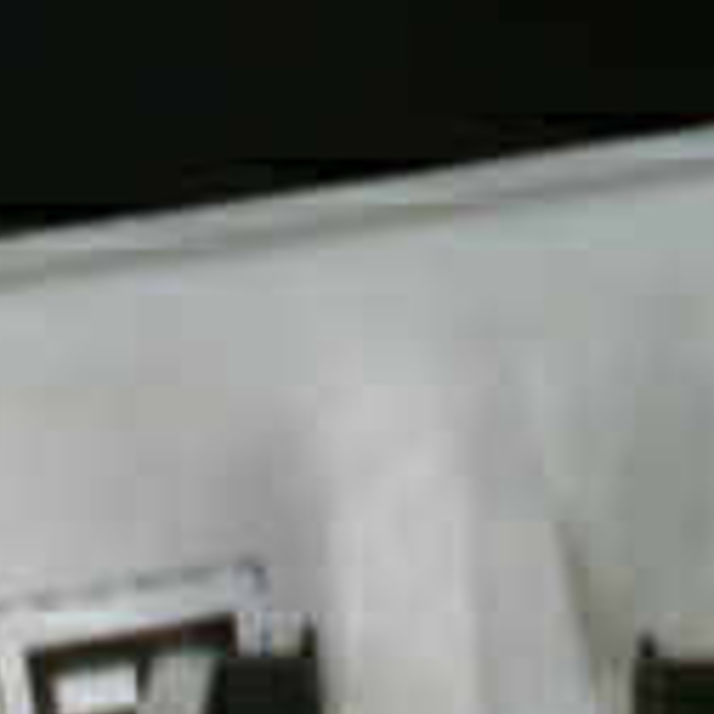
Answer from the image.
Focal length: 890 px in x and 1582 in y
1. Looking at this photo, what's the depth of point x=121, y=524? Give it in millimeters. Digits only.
86
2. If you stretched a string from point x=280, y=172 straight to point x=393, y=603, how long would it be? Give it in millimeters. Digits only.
26
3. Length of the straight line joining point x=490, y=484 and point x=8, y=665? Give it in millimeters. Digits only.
47
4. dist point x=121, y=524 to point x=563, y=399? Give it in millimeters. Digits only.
42
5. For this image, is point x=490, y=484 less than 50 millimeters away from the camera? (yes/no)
no
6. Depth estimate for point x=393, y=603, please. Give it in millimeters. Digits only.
88
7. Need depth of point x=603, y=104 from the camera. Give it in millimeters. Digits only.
88
